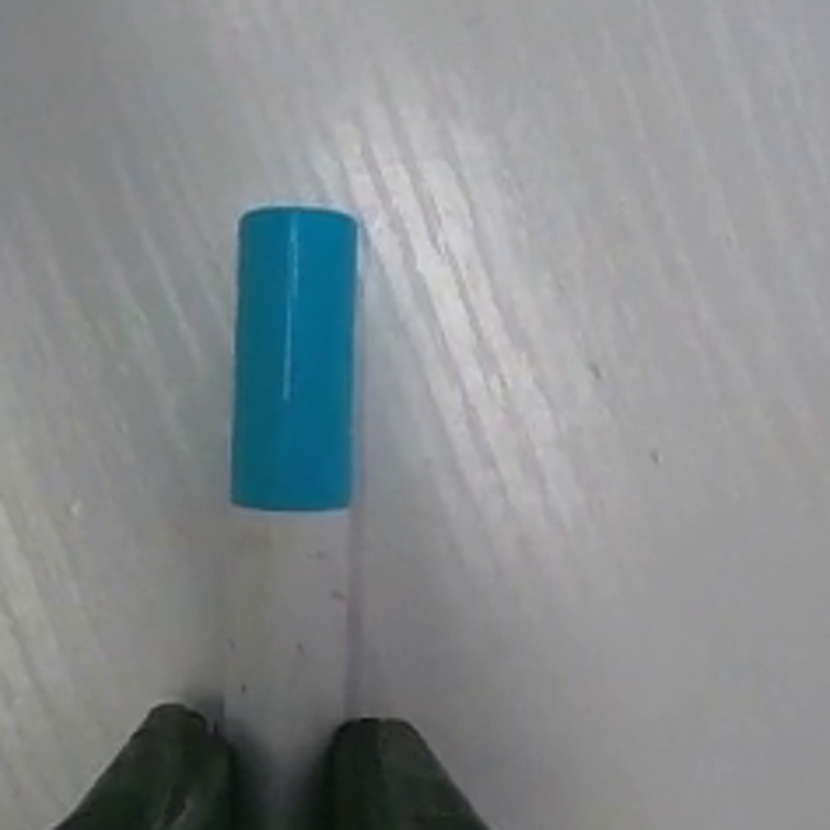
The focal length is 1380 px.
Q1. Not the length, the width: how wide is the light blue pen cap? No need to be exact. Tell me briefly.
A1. The light blue pen cap: about 1 cm.

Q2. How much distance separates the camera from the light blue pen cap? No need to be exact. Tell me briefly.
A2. About 13 cm from the camera.

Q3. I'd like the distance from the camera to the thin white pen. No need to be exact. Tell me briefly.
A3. 14 cm from the camera.

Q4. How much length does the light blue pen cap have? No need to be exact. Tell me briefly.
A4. Best guess, 3 cm.

